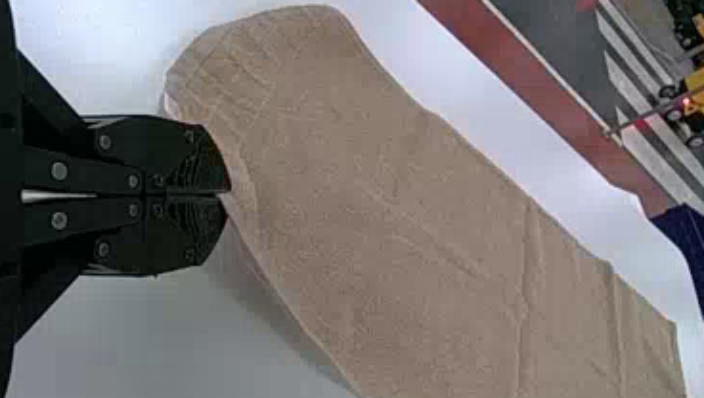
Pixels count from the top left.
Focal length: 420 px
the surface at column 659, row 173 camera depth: 384.7 cm.
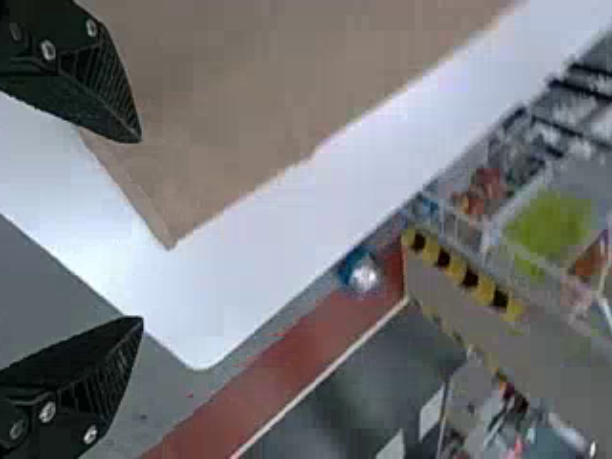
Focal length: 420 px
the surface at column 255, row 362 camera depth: 233.6 cm.
